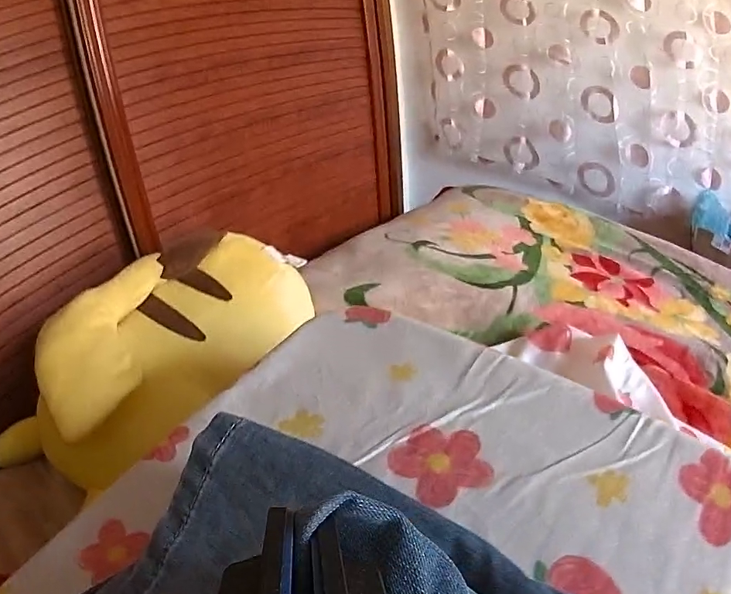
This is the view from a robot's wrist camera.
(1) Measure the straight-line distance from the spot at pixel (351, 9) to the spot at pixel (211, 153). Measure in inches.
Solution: 19.7 in
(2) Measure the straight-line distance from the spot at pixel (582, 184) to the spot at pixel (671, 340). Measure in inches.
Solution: 45.6 in
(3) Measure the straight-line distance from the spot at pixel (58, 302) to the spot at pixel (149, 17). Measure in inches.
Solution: 17.9 in
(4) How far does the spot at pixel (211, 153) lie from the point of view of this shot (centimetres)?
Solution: 77.1 cm
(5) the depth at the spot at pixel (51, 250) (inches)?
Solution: 23.2 in
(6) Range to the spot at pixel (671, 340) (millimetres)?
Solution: 789 mm
